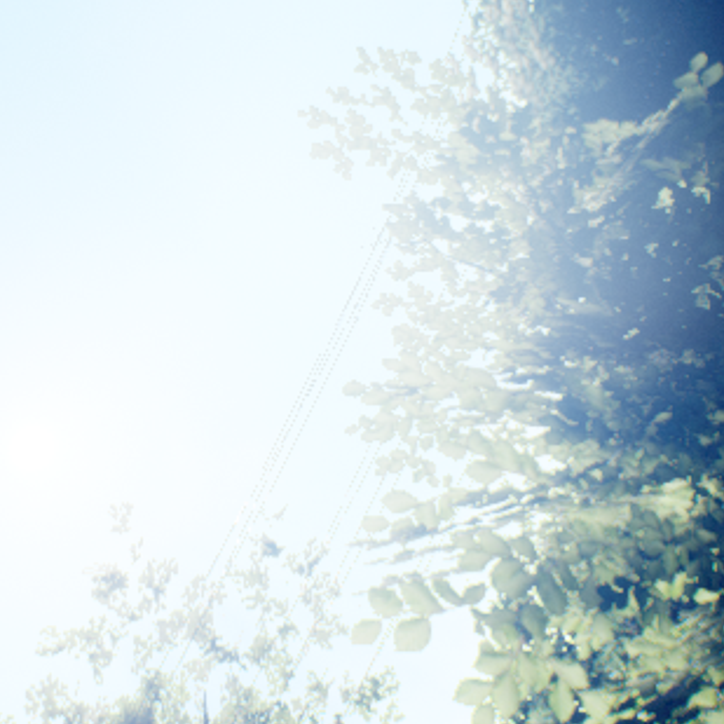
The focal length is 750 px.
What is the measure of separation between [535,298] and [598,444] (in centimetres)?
70

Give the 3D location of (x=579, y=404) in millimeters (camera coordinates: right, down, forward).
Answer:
(598, 97, 2341)

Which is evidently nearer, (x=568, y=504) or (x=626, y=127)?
(x=568, y=504)

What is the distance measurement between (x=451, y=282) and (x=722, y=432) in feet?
3.13

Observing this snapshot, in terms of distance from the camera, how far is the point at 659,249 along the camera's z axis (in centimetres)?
251

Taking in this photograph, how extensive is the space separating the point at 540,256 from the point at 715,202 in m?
0.48

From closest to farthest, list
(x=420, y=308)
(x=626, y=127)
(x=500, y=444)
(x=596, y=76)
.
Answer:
(x=500, y=444) → (x=420, y=308) → (x=626, y=127) → (x=596, y=76)

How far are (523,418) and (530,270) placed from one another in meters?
0.68

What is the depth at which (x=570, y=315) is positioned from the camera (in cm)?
217

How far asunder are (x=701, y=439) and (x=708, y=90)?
5269 cm

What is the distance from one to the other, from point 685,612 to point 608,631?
220 millimetres

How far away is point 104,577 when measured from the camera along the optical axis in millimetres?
26816

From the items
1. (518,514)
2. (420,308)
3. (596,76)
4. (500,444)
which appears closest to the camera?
(518,514)

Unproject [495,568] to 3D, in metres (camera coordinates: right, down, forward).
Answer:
(0.29, 0.46, 1.92)

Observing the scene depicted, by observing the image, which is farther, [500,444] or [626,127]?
[626,127]

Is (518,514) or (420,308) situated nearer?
(518,514)

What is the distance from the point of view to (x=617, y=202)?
2.36m

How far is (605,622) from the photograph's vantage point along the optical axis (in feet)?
6.36

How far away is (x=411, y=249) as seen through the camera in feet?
8.32

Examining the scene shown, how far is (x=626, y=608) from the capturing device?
198cm

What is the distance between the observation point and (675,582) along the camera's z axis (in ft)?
7.84

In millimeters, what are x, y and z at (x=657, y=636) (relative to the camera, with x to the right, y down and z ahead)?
(636, 593, 1944)

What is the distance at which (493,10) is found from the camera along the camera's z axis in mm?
2478
